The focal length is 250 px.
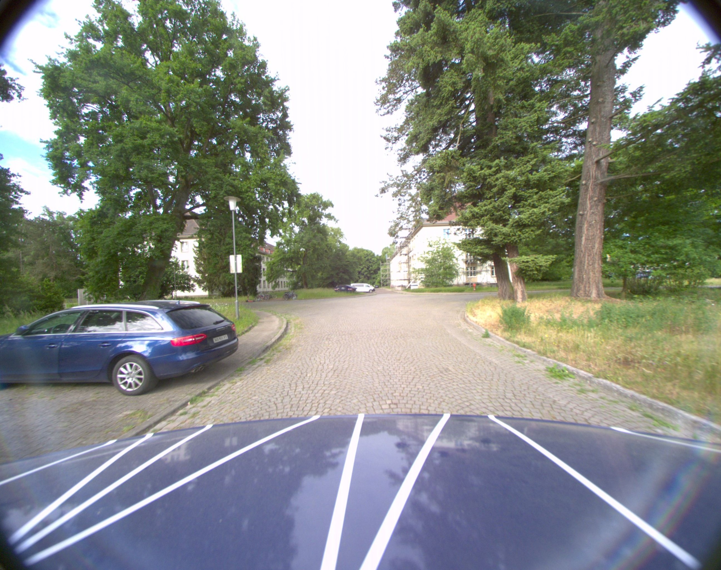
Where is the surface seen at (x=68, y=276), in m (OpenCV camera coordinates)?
(-69.10, -2.58, 59.67)

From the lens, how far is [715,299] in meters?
10.9

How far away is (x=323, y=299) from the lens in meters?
30.0

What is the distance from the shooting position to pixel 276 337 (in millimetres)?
8635

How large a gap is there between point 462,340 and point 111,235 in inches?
830

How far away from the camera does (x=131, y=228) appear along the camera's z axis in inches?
645

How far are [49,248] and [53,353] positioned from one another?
3553 inches

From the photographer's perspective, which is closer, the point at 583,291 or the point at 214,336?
the point at 214,336

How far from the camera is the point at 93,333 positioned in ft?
14.0

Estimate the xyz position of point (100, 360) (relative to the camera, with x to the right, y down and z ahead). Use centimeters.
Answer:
(-404, 111, 391)

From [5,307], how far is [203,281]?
72.4 ft

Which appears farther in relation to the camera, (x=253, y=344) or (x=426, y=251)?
(x=426, y=251)

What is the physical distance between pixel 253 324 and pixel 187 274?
35219 mm

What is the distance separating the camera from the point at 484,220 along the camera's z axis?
11108 millimetres

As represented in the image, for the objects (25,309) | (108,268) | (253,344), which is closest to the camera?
(253,344)

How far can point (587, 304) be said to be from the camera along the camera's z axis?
1031 centimetres

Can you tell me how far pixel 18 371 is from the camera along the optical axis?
4.02m

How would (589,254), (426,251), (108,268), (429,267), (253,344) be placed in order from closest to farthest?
(253,344), (589,254), (108,268), (429,267), (426,251)

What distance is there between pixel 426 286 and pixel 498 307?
34220 mm

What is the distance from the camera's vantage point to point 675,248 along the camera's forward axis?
8.14 m

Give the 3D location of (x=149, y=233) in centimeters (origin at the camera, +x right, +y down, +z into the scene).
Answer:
(-1307, -331, 1558)

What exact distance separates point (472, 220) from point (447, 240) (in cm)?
3181

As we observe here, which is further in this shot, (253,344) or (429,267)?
(429,267)
